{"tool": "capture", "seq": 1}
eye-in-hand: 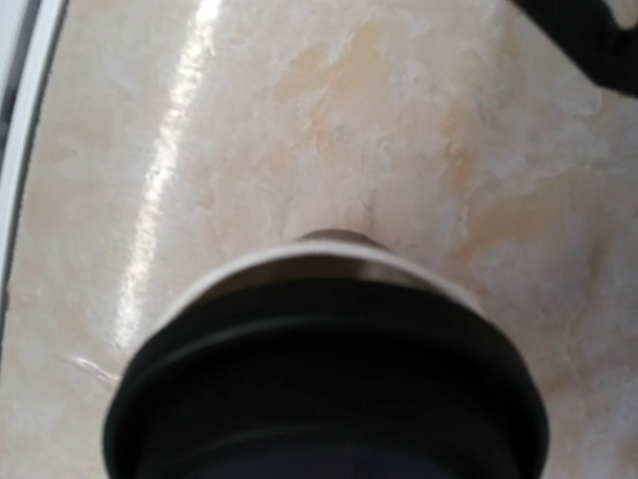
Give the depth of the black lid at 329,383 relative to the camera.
~7.0 cm.
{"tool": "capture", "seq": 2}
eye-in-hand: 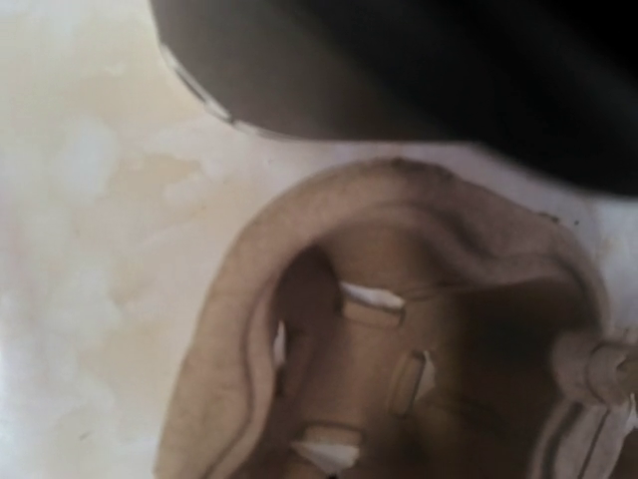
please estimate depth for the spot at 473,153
~14.6 cm.
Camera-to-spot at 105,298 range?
~11.7 cm.
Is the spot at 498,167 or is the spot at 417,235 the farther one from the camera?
The spot at 498,167.
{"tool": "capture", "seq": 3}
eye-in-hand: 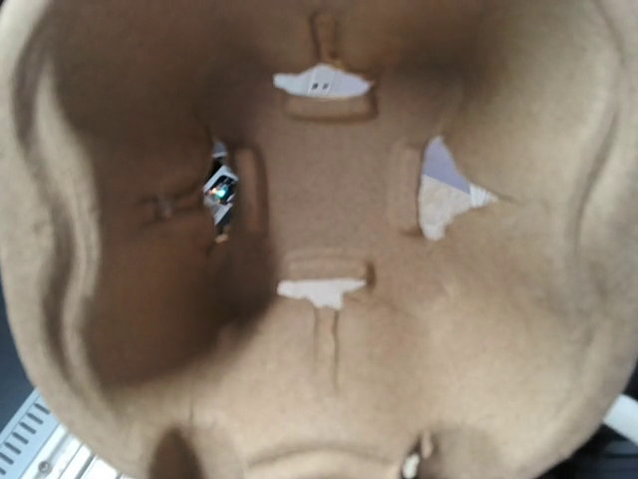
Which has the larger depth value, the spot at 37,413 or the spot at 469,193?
The spot at 469,193.
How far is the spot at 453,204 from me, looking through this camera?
~70.1 cm.
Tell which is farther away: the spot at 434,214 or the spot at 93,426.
The spot at 434,214.
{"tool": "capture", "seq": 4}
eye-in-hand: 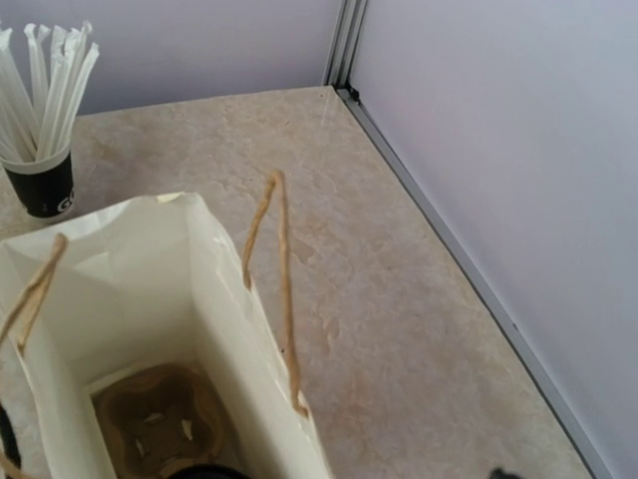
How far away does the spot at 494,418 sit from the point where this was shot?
~52.4 cm.
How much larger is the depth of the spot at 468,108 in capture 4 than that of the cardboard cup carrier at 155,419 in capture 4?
~17.9 cm.
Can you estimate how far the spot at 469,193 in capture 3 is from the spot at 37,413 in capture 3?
~61.1 cm.
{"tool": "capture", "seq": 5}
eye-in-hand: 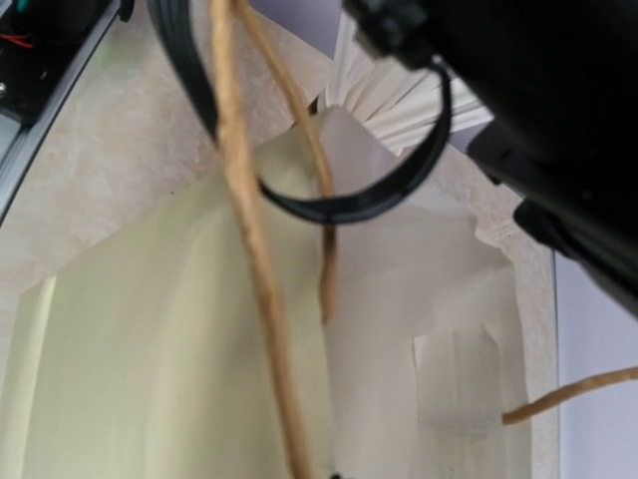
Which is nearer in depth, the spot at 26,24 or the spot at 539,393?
The spot at 26,24.
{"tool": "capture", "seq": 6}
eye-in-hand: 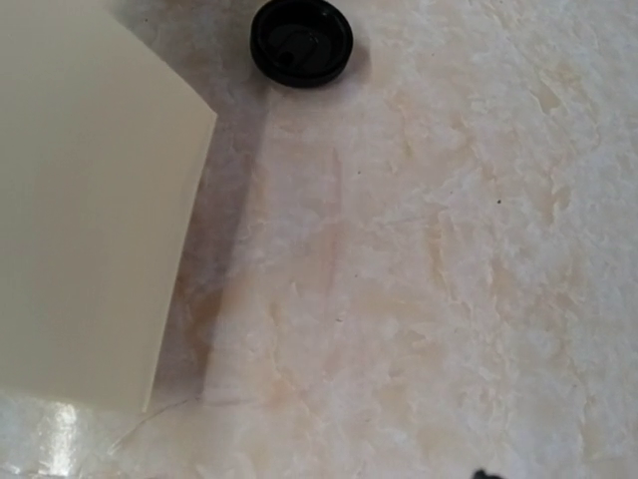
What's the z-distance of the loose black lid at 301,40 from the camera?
~44.3 cm.
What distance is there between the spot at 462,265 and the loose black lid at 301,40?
~24.4 cm.
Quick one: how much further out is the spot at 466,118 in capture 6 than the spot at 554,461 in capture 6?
~11.1 cm.
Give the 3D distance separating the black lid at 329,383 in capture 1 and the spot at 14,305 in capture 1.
~21.1 cm.
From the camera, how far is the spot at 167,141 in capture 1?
~20.5 cm.
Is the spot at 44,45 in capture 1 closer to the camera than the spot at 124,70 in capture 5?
Yes.
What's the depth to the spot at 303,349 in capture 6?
~35.7 cm.
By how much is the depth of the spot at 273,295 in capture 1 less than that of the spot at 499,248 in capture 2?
2.7 cm.
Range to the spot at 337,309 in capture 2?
~13.7 cm.
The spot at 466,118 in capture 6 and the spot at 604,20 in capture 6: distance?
~26.8 cm.
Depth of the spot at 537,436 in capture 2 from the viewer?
~11.7 cm.
